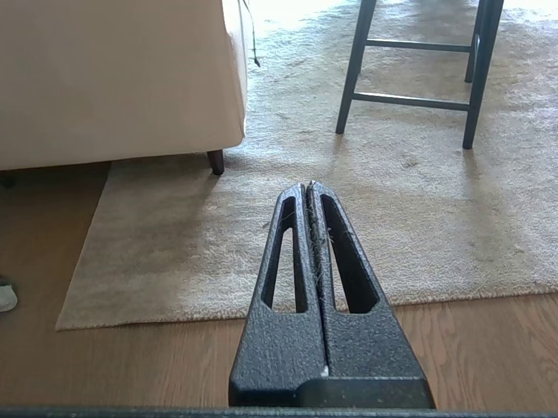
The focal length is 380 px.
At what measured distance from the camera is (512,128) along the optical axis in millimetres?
1133

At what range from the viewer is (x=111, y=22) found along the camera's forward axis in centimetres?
70.2

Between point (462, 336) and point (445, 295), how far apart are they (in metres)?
0.088

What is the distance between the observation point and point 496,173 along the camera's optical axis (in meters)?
1.021

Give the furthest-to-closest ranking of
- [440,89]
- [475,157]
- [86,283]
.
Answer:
[440,89] → [475,157] → [86,283]

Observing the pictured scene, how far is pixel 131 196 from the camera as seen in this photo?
3.468 feet

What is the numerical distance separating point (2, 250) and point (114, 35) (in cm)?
65.9

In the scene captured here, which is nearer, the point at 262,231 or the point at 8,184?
the point at 262,231

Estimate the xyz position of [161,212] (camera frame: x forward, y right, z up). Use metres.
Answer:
(1.010, -0.317, -0.011)

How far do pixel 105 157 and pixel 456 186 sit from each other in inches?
36.13

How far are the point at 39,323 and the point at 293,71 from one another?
1.145 metres

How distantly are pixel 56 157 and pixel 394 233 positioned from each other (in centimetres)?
86.5

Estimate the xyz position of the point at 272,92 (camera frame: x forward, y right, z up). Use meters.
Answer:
(1.348, -0.023, 0.420)

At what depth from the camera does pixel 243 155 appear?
114.0 centimetres

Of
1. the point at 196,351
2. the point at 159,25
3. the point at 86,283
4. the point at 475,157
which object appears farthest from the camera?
the point at 475,157

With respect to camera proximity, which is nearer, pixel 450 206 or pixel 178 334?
pixel 178 334

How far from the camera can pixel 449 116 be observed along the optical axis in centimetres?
118.8

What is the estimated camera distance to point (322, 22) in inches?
65.68

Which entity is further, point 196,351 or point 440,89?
point 440,89

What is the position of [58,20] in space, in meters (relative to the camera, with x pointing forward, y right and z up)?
(0.693, -0.411, 0.352)

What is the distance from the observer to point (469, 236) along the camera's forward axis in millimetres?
893

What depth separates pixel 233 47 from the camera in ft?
2.648

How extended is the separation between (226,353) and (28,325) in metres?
0.466
